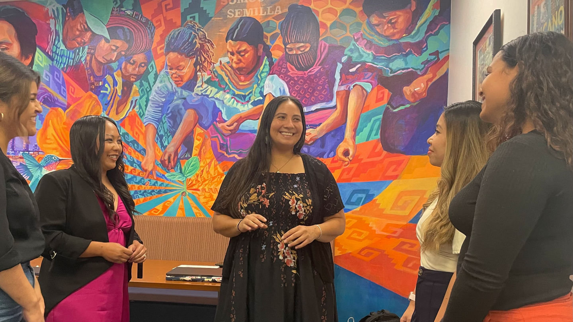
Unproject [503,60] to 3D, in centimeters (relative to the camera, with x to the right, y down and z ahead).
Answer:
(58, -27, 115)

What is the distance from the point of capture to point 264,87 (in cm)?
412

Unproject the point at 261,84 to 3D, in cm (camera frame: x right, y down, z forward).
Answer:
(-24, -73, 413)

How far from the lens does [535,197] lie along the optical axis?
3.21 ft

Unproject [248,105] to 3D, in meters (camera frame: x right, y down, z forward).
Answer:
(-0.37, -0.53, 4.14)

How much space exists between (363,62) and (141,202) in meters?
2.57

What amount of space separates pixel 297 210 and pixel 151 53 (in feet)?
9.55

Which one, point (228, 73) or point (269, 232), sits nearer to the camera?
point (269, 232)

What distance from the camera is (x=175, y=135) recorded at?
4.26 m

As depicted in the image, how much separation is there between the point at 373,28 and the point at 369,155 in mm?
1162

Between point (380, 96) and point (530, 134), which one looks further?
point (380, 96)

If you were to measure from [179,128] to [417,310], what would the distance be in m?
3.07

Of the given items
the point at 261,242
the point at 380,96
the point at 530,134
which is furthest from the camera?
the point at 380,96

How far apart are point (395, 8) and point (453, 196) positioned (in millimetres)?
2673

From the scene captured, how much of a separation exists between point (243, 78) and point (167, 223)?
157cm

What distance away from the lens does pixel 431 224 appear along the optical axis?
1.77m

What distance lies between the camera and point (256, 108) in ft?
13.6

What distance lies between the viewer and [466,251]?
1172mm

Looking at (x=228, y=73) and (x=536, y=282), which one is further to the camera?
(x=228, y=73)

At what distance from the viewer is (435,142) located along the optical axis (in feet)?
6.42

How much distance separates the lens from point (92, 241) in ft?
7.13

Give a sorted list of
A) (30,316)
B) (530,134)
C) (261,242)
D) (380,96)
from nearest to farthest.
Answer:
(530,134)
(30,316)
(261,242)
(380,96)

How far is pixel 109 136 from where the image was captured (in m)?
2.45
